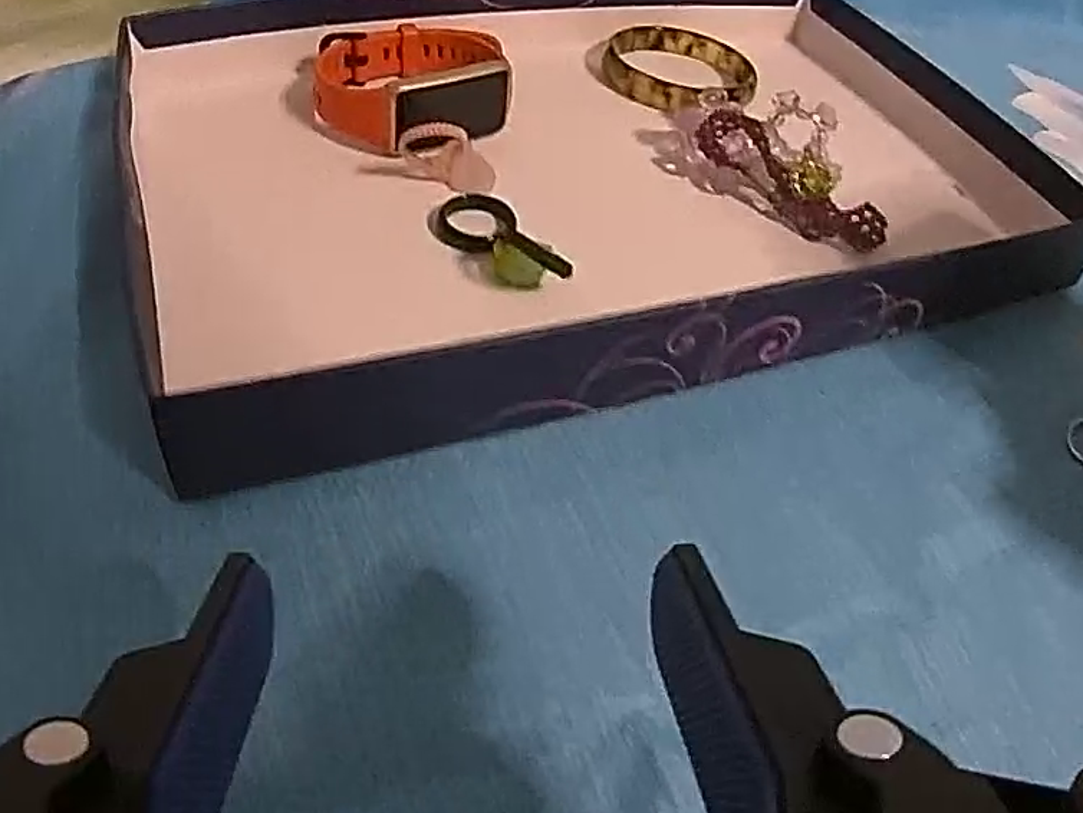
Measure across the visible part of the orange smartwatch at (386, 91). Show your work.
Real span ≈ 6.4 cm
Endpoints: (308, 99), (510, 79)
Span in pixels = sqrt((510 - 308)^2 + (99 - 79)^2) = 203 px
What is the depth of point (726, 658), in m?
0.090
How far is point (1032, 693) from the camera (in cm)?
14.9
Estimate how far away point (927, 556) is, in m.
0.175
